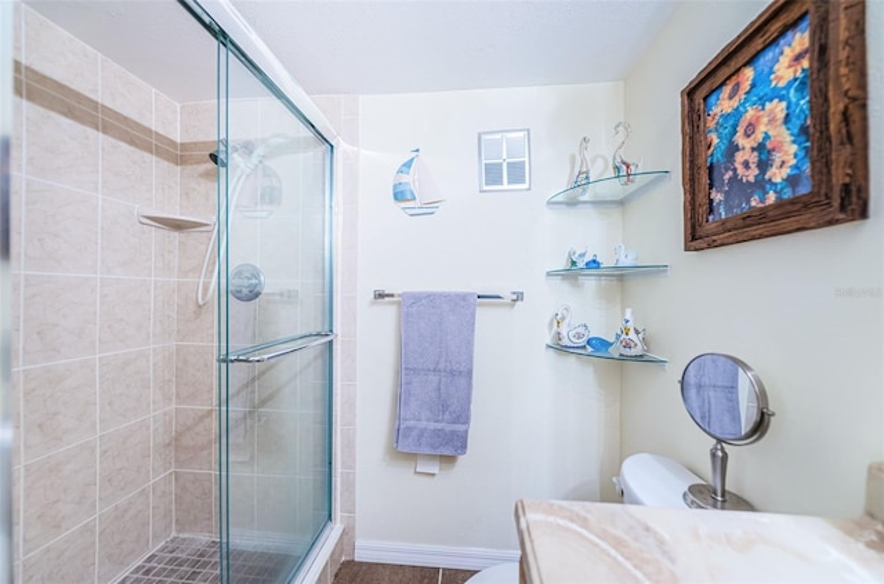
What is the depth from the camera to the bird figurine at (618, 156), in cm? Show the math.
Edge pixels: (618, 121), (627, 184)
Physical span across the line of sight ≈ 23.3 cm
Apparent span = sqrt((627 - 618)^2 + (184 - 121)^2) = 64 px
Focal length ≈ 320 px
Depth = focal length * physical span / apparent span = 320 * 23.3 / 64 = 116.5 cm
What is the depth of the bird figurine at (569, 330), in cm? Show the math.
Edge pixels: (568, 306), (568, 347)
Physical span across the line of sight ≈ 16.4 cm
Apparent span = 347 - 306 = 41 px
Depth = focal length * physical span / apparent span = 320 * 16.4 / 41 = 128.0 cm
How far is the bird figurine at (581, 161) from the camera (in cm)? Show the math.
Edge pixels: (587, 136), (578, 186)
Physical span across the line of sight ≈ 19.7 cm
Apparent span = sqrt((587 - 578)^2 + (186 - 136)^2) = 51 px
Depth = focal length * physical span / apparent span = 320 * 19.7 / 51 = 123.6 cm
